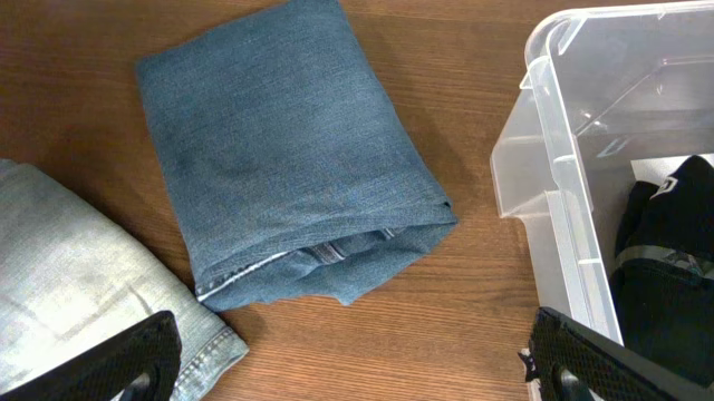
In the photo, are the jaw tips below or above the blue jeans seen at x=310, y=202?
below
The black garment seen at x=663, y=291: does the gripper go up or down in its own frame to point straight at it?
down
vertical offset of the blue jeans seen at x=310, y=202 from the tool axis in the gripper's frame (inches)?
1.6 inches down
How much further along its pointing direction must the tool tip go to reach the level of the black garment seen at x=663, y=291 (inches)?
5.1 inches
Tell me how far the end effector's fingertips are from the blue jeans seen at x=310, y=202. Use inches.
6.5 inches
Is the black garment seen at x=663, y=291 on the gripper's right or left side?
right
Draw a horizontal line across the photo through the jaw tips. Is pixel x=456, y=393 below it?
yes
